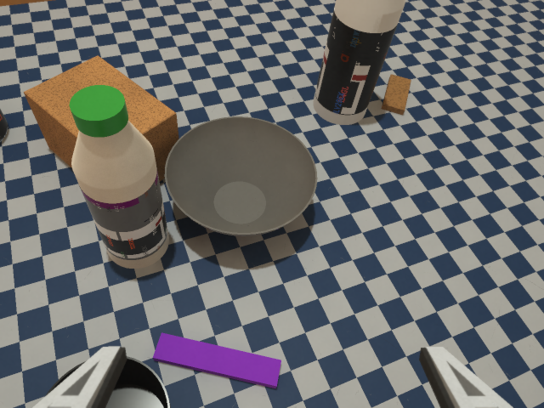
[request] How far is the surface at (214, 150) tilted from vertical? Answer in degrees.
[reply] 41
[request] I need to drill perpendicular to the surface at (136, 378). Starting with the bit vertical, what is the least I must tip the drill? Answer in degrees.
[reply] 82
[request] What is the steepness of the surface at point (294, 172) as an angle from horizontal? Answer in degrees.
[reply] 51
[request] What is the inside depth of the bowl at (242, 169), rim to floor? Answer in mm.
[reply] 47
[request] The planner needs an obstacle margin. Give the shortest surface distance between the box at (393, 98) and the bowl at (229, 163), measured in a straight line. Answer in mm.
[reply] 155
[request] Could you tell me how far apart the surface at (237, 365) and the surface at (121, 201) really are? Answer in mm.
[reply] 143
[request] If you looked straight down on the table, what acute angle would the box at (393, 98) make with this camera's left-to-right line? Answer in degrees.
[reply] 72
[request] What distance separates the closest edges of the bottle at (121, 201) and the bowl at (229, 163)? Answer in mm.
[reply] 7
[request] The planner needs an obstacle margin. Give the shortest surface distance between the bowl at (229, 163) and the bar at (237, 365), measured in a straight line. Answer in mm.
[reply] 81
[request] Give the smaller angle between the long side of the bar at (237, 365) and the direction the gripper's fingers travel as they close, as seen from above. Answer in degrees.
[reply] 11
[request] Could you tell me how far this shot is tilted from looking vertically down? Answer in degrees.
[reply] 36
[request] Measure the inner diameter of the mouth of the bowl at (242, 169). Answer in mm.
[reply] 125
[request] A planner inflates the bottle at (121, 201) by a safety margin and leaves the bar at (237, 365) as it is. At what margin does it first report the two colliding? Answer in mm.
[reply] 61
